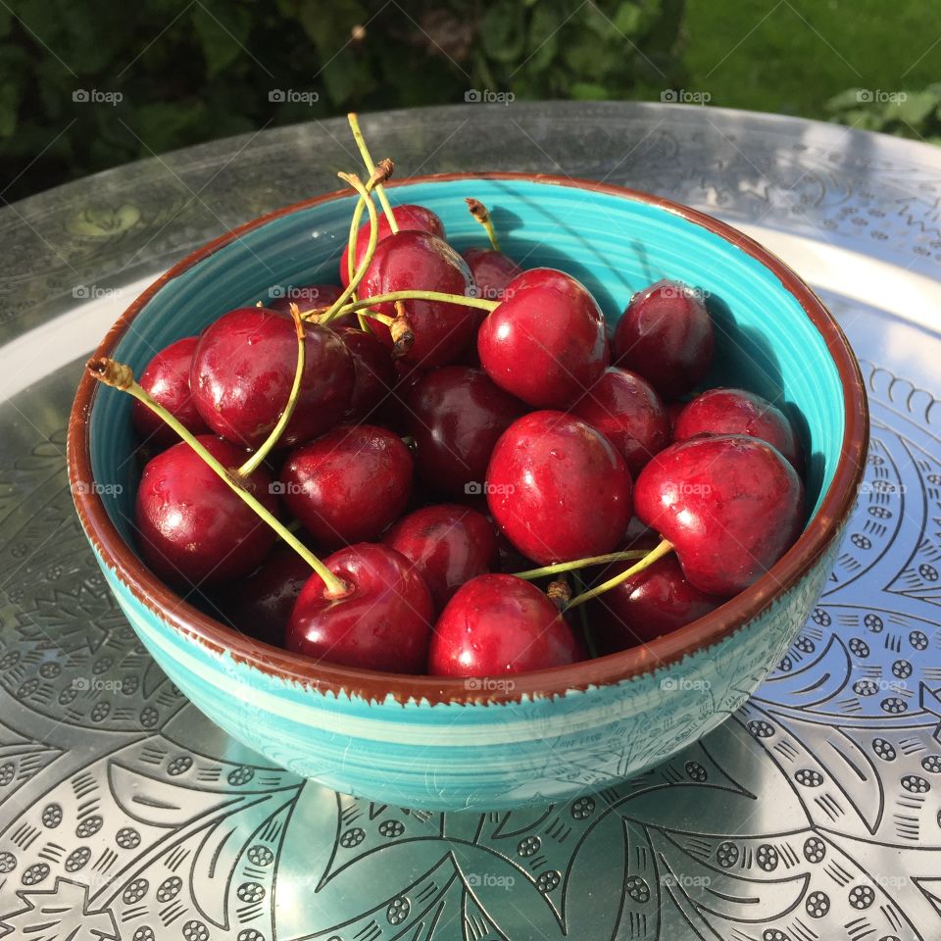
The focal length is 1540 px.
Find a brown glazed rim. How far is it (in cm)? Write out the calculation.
Position in the image: (538, 678)
Endpoints: (97, 549), (862, 467)
Size in pixels = sqrt((862 - 97)**2 + (549 - 467)**2) = 769 px
Real size ~ 12.3 cm
Depth = focal length * real size / size in pixels = 1540 * 12.3 / 769 = 24.6 cm
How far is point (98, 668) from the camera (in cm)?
32.0
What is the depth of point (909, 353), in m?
0.375
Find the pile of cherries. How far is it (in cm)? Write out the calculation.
Position in the image: (457, 459)
Endpoints: (143, 439), (800, 483)
Size in pixels = sqrt((800 - 143)**2 + (483 - 439)**2) = 658 px
Real size ~ 12.1 cm
Depth = focal length * real size / size in pixels = 1540 * 12.1 / 658 = 28.3 cm
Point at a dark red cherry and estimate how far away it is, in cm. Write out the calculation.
Position in the image: (722, 507)
Endpoints: (644, 468), (789, 546)
Size in pixels = sqrt((789 - 644)**2 + (546 - 468)**2) = 165 px
Real size ~ 2.9 cm
Depth = focal length * real size / size in pixels = 1540 * 2.9 / 165 = 27.1 cm
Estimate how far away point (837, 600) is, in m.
0.328
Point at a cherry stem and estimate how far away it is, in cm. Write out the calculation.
Position in the image: (227, 477)
Endpoints: (98, 358), (347, 593)
Size in pixels = sqrt((347 - 98)**2 + (593 - 358)**2) = 342 px
Real size ~ 6.0 cm
Depth = focal length * real size / size in pixels = 1540 * 6.0 / 342 = 27.0 cm
